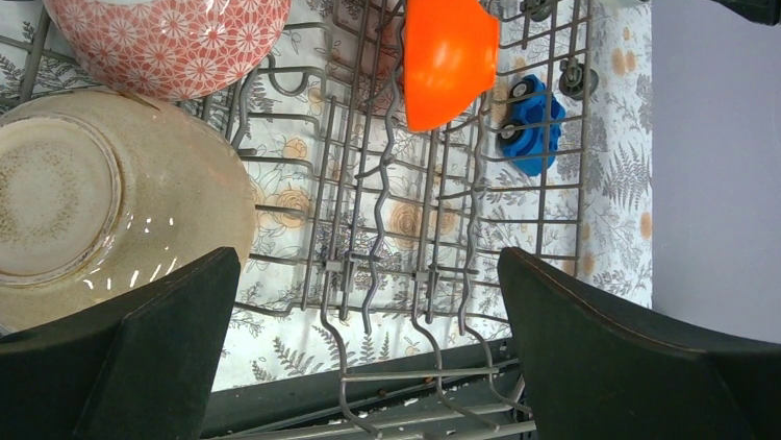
Q1. Is the TCP nearer the overturned beige bowl at <69, 211> or the pink bowl at <162, 2>?
a. the overturned beige bowl b. the pink bowl
A1. a. the overturned beige bowl

